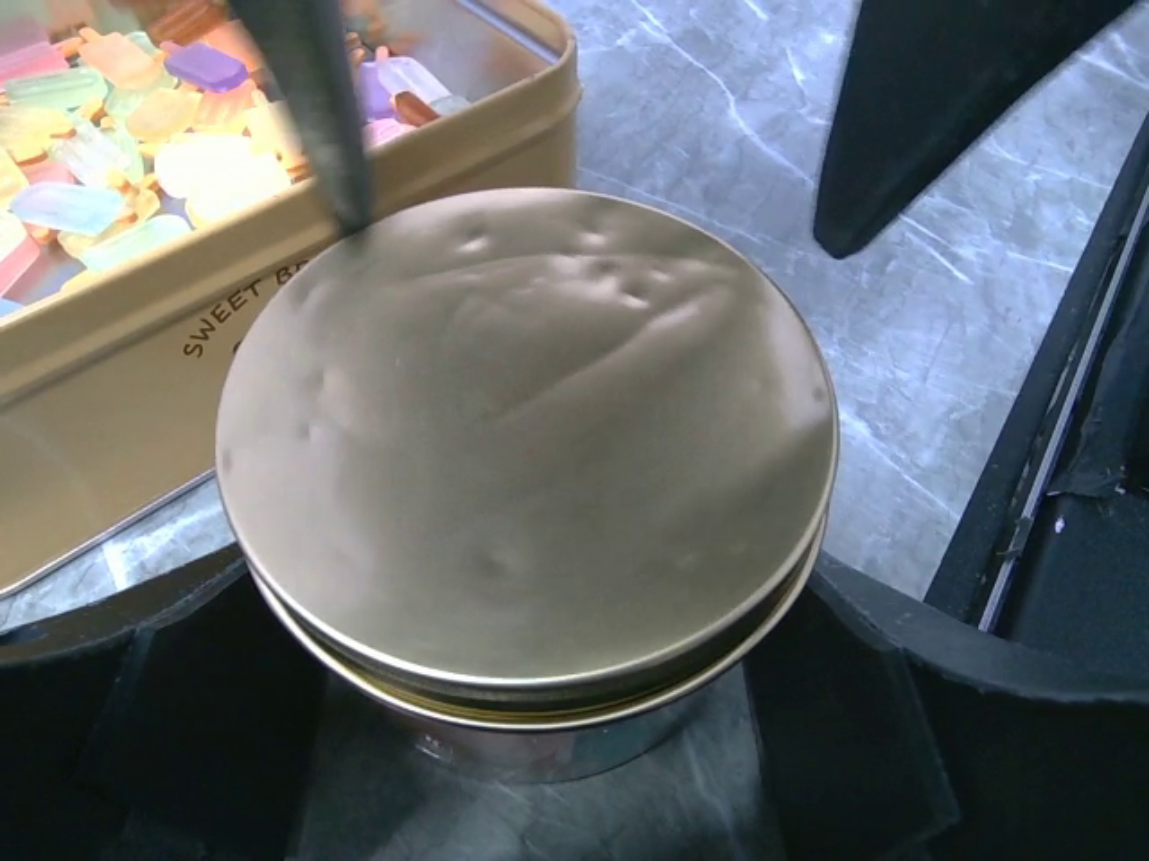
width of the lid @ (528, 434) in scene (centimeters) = 7.7
